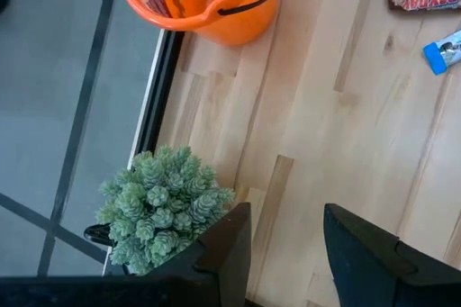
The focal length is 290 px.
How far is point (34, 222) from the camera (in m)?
1.68
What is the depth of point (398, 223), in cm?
34.1
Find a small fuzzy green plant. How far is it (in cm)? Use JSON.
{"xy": [167, 202], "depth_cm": 29.6}
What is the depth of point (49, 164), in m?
1.64
